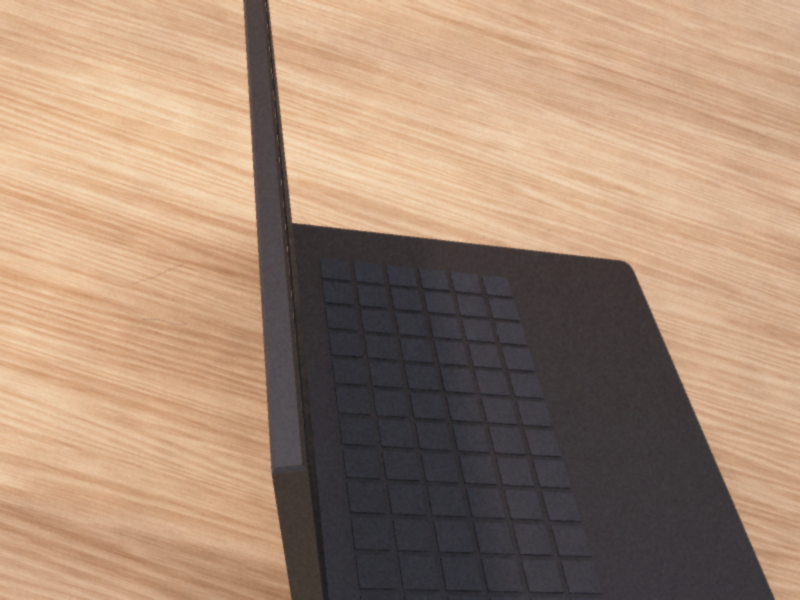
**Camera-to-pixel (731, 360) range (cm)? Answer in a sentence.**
Along the camera's viewing axis, pixel (731, 360) is 63.9 centimeters out.

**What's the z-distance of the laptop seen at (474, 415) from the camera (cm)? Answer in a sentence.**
The distance between the lens and the laptop seen at (474, 415) is 53.3 centimeters.

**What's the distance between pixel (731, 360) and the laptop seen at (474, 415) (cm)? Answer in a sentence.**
The Euclidean distance from pixel (731, 360) to the laptop seen at (474, 415) measures 19.4 centimeters.

